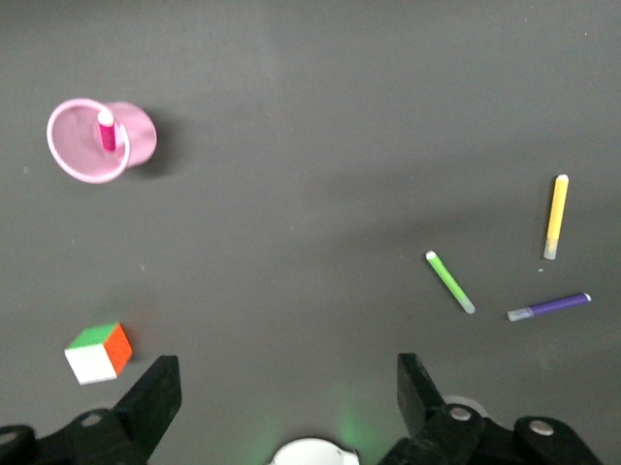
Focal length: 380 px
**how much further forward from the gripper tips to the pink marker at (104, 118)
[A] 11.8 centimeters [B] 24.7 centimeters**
B

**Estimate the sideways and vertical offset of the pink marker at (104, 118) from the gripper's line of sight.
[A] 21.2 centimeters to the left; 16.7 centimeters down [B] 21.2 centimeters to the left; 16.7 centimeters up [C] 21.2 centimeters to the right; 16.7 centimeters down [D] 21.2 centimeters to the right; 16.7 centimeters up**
B

